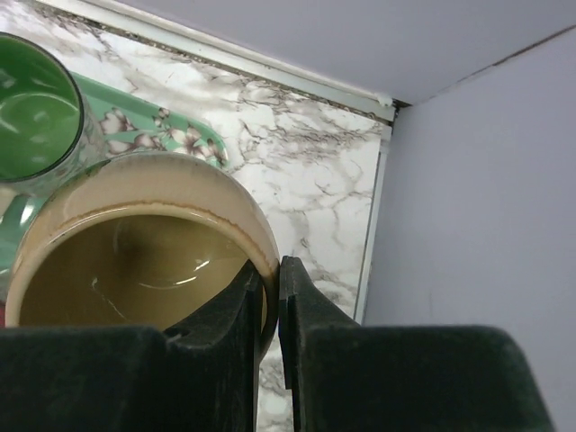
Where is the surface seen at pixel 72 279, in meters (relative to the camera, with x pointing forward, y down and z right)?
(0.137, 0.024, -0.085)

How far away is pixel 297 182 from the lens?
1.415 feet

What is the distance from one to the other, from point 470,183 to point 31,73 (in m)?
0.423

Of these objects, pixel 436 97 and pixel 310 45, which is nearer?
pixel 310 45

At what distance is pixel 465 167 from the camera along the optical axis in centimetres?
39.1

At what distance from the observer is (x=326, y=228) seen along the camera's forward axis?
44.3 centimetres

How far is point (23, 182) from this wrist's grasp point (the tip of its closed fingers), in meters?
0.201

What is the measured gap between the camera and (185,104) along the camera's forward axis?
387mm

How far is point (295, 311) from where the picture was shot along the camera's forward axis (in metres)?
0.086

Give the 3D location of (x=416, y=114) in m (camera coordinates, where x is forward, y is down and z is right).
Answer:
(0.492, -0.143, 0.176)

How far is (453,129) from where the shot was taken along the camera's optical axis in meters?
0.420

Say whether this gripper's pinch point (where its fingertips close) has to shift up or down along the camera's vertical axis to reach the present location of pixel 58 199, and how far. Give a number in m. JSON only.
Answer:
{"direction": "up", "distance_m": 0.024}

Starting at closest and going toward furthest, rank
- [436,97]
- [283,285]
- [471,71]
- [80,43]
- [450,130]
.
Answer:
1. [283,285]
2. [80,43]
3. [471,71]
4. [450,130]
5. [436,97]

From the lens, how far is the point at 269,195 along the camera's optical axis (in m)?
0.419

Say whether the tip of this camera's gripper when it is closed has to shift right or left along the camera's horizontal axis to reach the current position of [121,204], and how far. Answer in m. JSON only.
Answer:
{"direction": "left", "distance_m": 0.043}

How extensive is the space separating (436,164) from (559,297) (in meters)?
0.208

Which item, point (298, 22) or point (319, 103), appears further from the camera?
point (319, 103)

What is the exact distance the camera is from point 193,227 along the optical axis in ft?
0.575

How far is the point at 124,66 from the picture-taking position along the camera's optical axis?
0.366 meters

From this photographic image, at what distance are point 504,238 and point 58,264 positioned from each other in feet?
1.151

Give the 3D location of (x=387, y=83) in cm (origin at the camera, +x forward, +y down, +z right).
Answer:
(45.1, -17.2, 12.5)

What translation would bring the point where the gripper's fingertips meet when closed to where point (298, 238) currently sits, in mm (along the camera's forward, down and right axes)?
(281, 8, 17)

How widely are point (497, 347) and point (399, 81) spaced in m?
0.465

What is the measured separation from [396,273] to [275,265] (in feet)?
1.210

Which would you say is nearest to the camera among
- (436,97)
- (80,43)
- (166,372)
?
(166,372)

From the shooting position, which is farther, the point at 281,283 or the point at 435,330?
the point at 281,283

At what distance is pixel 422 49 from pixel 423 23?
42 millimetres
